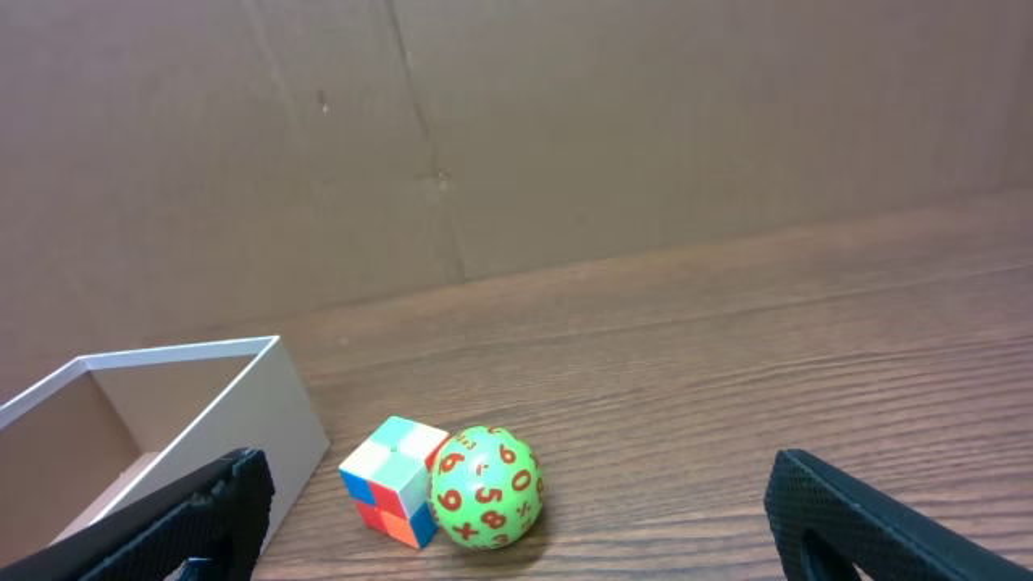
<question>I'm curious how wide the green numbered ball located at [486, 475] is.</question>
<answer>6.1 centimetres</answer>
